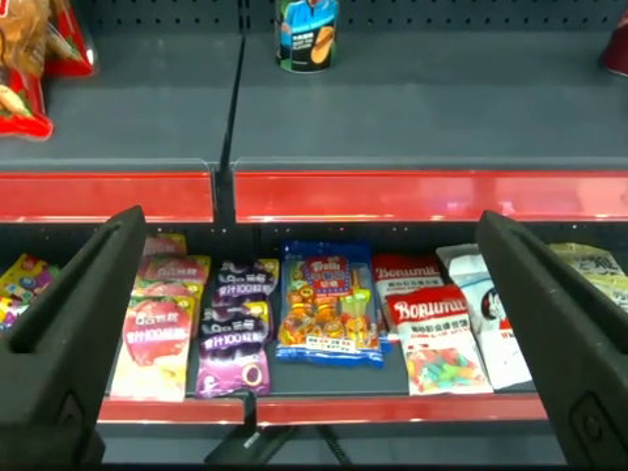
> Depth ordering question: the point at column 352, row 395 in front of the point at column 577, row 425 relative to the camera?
No.
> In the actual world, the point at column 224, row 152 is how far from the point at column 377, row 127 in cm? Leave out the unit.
13
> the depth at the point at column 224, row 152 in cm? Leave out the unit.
34
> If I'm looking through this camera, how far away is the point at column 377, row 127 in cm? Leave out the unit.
37
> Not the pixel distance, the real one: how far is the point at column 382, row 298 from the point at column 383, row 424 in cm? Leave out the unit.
40
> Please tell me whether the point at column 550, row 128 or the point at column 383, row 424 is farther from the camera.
point at column 383, row 424
